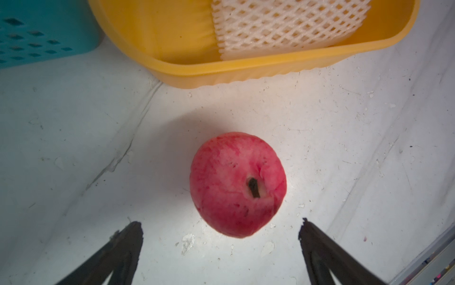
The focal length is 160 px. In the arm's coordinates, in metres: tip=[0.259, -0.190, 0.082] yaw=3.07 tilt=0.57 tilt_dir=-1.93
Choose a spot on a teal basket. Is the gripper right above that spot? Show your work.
Teal basket: at (46, 29)
Spot straight below the gripper: (223, 229)
Gap right in the picture: about -0.104 m
Gap up in the picture: about 0.112 m
Picture right, in the arm's axes = (cos(yaw), sin(yaw)) = (cos(3.07), sin(3.07)) = (-0.997, 0.072)
Picture up, in the arm's axes = (-sin(yaw), cos(yaw)) = (-0.072, -0.997)
Move = gap right * picture right + gap up * picture up = -0.104 * (-0.997, 0.072) + 0.112 * (-0.072, -0.997) = (0.096, -0.119) m
Goal = tip + move = (0.259, -0.190) + (0.096, -0.119) = (0.355, -0.309) m
Length of the move = sqrt(0.096^2 + (-0.119)^2) = 0.153 m
Lined up (within 0.02 m)? 0.153 >= 0.02, so no
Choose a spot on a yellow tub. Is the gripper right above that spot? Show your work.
Yellow tub: at (163, 32)
Spot straight below the gripper: (223, 229)
Gap right in the picture: about -0.048 m
Gap up in the picture: about 0.150 m
Picture right, in the arm's axes = (cos(yaw), sin(yaw)) = (cos(3.07), sin(3.07)) = (-0.997, 0.072)
Picture up, in the arm's axes = (-sin(yaw), cos(yaw)) = (-0.072, -0.997)
Move = gap right * picture right + gap up * picture up = -0.048 * (-0.997, 0.072) + 0.150 * (-0.072, -0.997) = (0.037, -0.153) m
Goal = tip + move = (0.259, -0.190) + (0.037, -0.153) = (0.296, -0.343) m
Length of the move = sqrt(0.037^2 + (-0.153)^2) = 0.157 m
Lined up (within 0.02 m)? 0.157 >= 0.02, so no
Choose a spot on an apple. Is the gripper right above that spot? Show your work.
Apple: at (237, 176)
Spot straight below the gripper: (223, 229)
Gap right in the picture: about 0.009 m
Gap up in the picture: about 0.030 m
Picture right, in the arm's axes = (cos(yaw), sin(yaw)) = (cos(3.07), sin(3.07)) = (-0.997, 0.072)
Picture up, in the arm's axes = (-sin(yaw), cos(yaw)) = (-0.072, -0.997)
Move = gap right * picture right + gap up * picture up = 0.009 * (-0.997, 0.072) + 0.030 * (-0.072, -0.997) = (-0.011, -0.029) m
Goal = tip + move = (0.259, -0.190) + (-0.011, -0.029) = (0.248, -0.219) m
Length of the move = sqrt((-0.011)^2 + (-0.029)^2) = 0.031 m
Lined up (within 0.02 m)? 0.031 >= 0.02, so no
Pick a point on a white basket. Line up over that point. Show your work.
White basket: at (259, 28)
Spot straight below the gripper: (223, 229)
Gap right in the picture: about 0.032 m
Gap up in the picture: about 0.137 m
Picture right, in the arm's axes = (cos(yaw), sin(yaw)) = (cos(3.07), sin(3.07)) = (-0.997, 0.072)
Picture up, in the arm's axes = (-sin(yaw), cos(yaw)) = (-0.072, -0.997)
Move = gap right * picture right + gap up * picture up = 0.032 * (-0.997, 0.072) + 0.137 * (-0.072, -0.997) = (-0.042, -0.134) m
Goal = tip + move = (0.259, -0.190) + (-0.042, -0.134) = (0.217, -0.324) m
Length of the move = sqrt((-0.042)^2 + (-0.134)^2) = 0.140 m
Lined up before the move (within 0.02 m)? 0.140 >= 0.02, so no
